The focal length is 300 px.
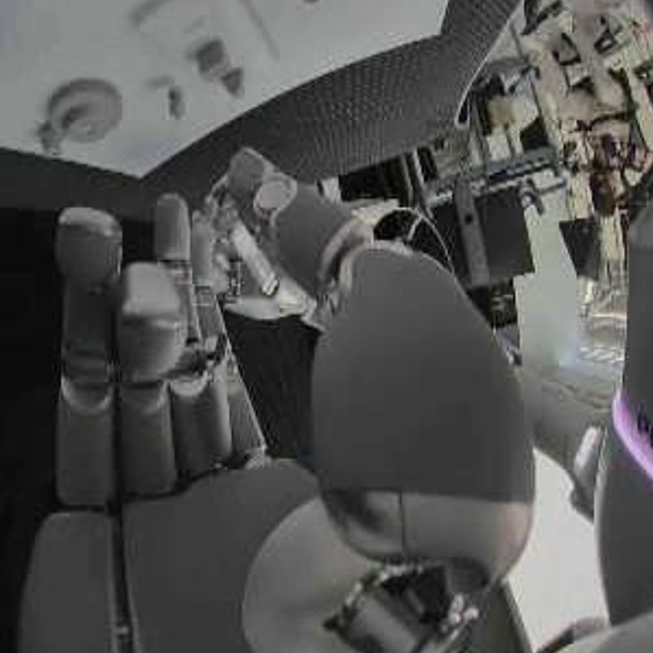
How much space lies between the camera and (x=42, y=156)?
0.166m

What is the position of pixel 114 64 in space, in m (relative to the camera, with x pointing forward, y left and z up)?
(0.133, 0.142, 0.147)

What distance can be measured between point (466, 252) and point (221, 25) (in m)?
1.213

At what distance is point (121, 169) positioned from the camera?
26.3cm

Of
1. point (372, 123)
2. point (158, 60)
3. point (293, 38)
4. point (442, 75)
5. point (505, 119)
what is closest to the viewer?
point (158, 60)

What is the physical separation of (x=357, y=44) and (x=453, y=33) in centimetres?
11.8

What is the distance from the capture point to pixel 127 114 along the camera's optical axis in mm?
189

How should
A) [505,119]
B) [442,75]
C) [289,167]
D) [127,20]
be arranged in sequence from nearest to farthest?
[127,20], [442,75], [289,167], [505,119]

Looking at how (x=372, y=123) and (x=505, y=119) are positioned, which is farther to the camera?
(x=505, y=119)

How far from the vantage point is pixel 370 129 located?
1.487 feet

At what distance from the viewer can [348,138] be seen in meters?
0.461

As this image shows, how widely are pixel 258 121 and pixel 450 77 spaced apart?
27.5cm

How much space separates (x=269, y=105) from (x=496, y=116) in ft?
4.061

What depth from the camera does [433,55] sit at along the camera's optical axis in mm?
276

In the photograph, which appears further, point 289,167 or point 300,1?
point 289,167

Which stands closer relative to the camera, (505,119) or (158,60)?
(158,60)

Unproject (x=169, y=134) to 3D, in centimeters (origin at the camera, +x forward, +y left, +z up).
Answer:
(25.2, 16.3, 16.5)

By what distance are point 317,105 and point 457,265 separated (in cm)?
105.9

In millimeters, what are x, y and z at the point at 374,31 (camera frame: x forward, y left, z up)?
(211, -53, 210)

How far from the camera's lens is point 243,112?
0.907 ft

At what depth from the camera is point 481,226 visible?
115.3 cm

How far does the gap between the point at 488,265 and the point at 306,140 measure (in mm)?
1019

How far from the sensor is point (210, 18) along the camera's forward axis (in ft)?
0.455
